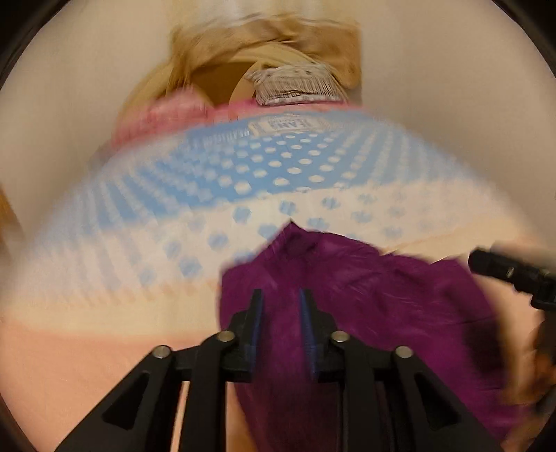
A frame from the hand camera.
In this picture, how far from the camera is point x=212, y=311? Measure in cm. No need to be exact. -> About 21 cm.
What is the distance between the camera and point x=264, y=169? Measure in cm. No need to be exact. -> Point x=264, y=169 sits about 43 cm away.
What's nearer the camera in this picture, point x=138, y=97 or point x=366, y=229? -> Point x=366, y=229 sits closer.
Measure point x=323, y=178 to point x=337, y=106, straight line. Measure in cm. No need to be exact. -> About 92 cm apart.
Depth-wise, point x=234, y=142 or point x=323, y=178: which comes first? -> Looks like point x=323, y=178.
